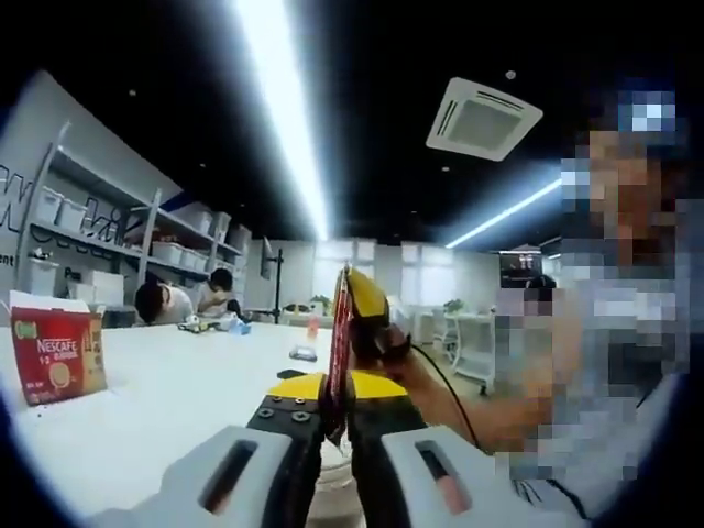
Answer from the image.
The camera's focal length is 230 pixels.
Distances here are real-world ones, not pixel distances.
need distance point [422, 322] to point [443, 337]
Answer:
1.19 m.
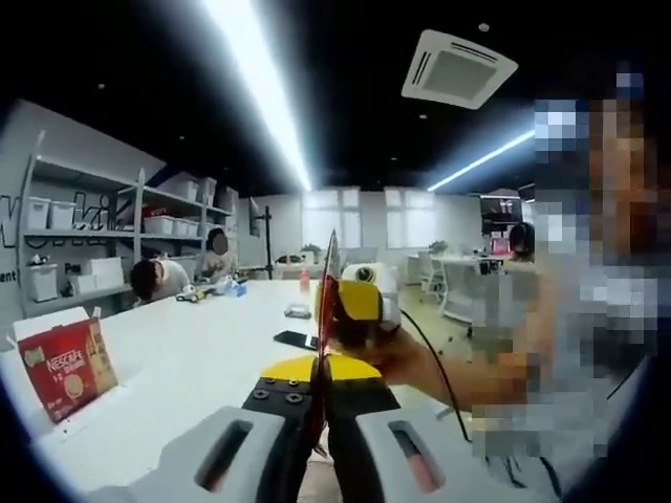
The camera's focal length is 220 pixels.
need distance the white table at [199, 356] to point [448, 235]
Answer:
5.92 m.
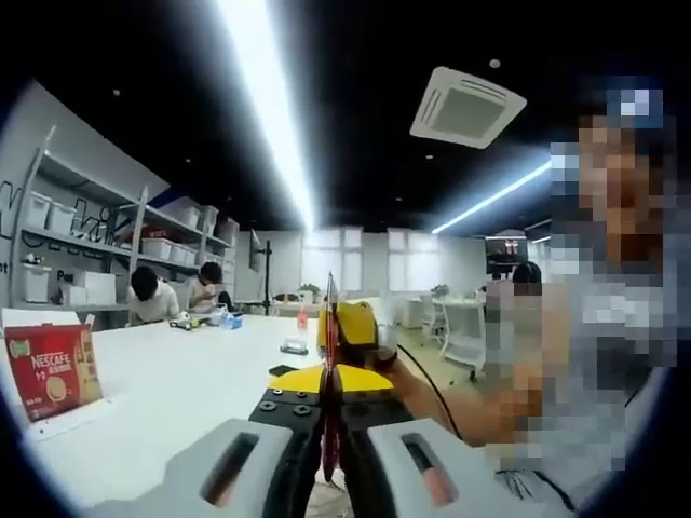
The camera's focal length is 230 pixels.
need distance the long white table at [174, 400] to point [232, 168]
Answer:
3.22 m.
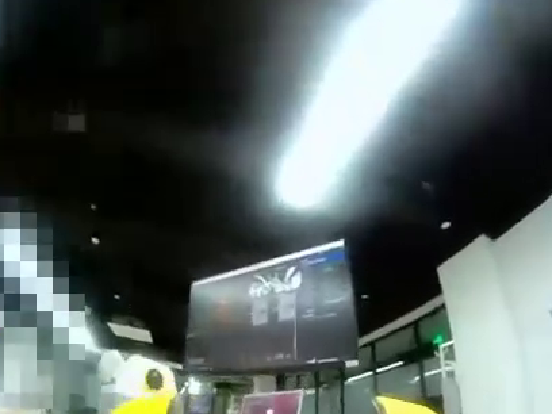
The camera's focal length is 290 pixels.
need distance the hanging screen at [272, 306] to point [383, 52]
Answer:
1.35 m.
